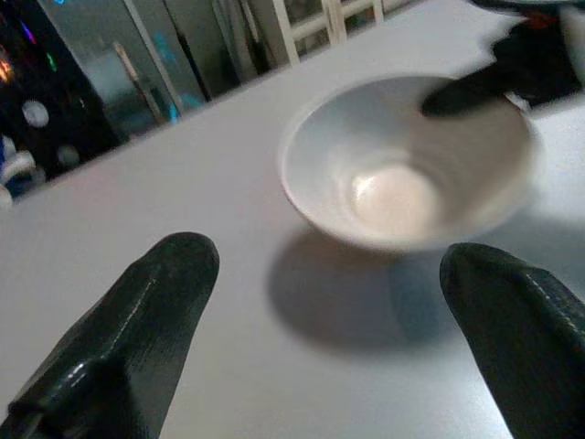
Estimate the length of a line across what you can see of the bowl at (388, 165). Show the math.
Physical size ≈ 15.6 cm
Endpoints: (280, 174), (533, 153)
Size in pixels = √((533 - 280)² + (174 - 153)²) = 254 px
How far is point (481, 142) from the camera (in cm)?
26.1
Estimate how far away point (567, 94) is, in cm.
21.4
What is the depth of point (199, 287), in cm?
9.0
